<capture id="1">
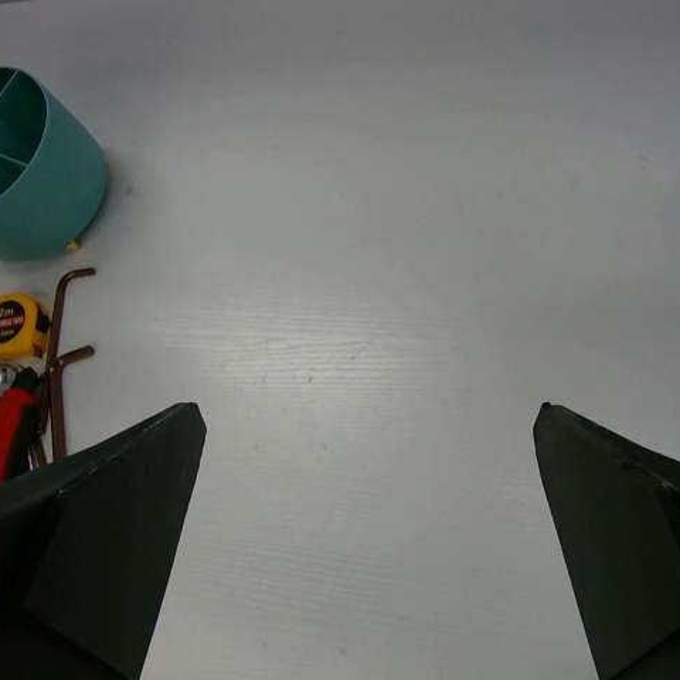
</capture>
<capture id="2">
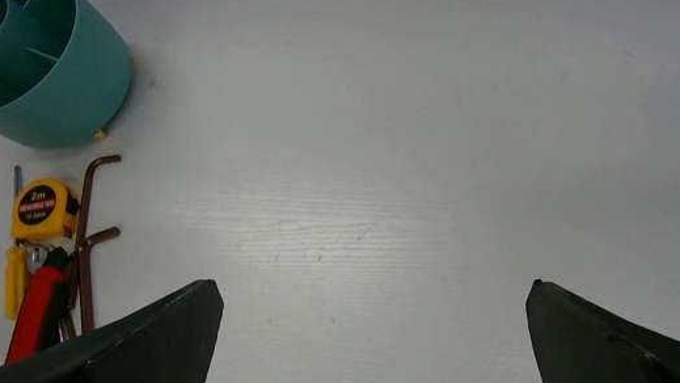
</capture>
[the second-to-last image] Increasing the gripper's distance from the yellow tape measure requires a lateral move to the right.
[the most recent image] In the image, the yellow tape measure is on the left.
